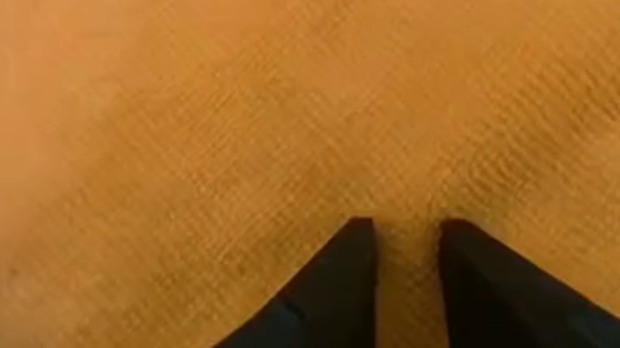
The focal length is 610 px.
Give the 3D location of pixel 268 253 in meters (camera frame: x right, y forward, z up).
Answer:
(-0.007, 0.108, -0.014)

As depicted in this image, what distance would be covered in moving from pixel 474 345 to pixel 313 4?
6.9 centimetres

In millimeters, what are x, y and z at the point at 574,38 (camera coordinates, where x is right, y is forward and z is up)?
(48, 104, 24)

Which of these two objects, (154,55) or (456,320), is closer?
(456,320)

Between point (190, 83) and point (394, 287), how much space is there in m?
0.054

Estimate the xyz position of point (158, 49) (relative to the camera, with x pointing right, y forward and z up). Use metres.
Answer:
(-0.029, 0.119, 0.024)

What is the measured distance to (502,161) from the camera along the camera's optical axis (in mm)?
103

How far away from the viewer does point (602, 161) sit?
10.1 cm

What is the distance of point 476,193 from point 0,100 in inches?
3.61

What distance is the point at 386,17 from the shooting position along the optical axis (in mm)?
114

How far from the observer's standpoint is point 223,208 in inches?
4.33

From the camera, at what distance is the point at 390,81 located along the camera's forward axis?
0.111 m

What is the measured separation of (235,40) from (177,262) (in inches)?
1.71

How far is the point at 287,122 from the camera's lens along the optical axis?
0.112 m

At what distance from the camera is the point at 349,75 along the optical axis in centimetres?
11.2

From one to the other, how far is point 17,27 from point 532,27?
101 mm

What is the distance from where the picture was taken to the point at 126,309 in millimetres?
108

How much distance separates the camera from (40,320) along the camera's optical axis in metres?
0.110

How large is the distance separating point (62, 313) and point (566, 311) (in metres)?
0.083

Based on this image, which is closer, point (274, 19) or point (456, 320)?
point (456, 320)
